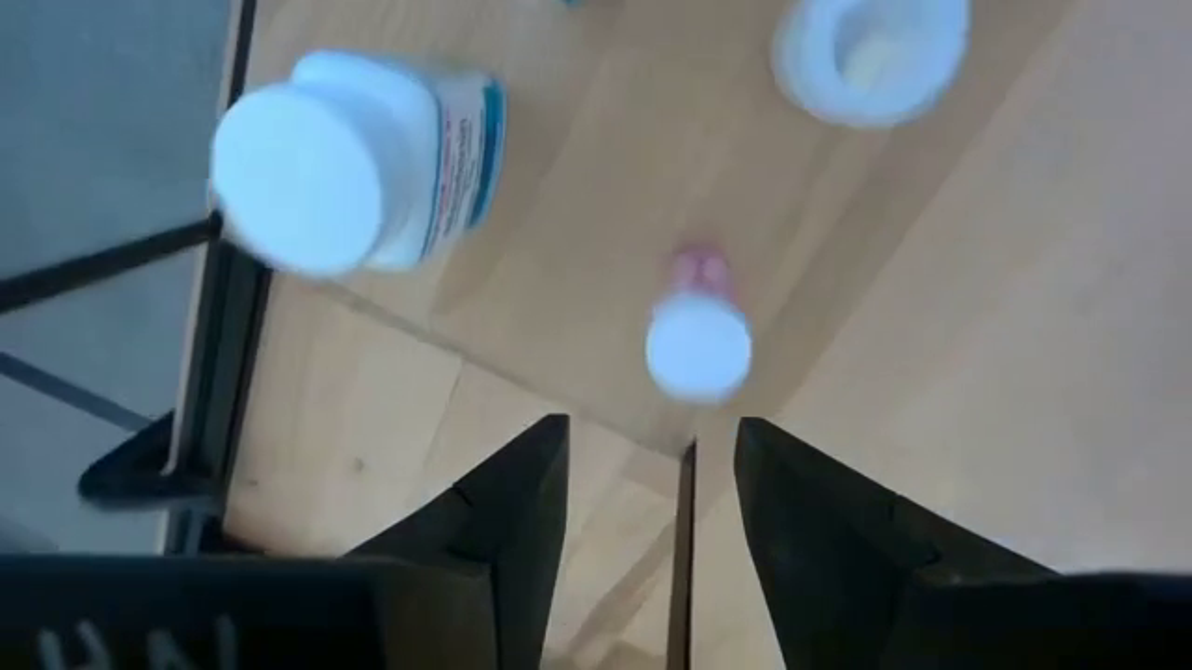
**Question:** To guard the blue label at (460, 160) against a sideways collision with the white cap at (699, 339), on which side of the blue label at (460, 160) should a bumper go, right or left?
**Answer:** Right

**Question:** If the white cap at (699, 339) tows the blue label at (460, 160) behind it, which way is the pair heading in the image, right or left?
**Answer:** Right

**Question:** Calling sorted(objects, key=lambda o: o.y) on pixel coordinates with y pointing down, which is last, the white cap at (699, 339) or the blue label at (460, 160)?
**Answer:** The white cap

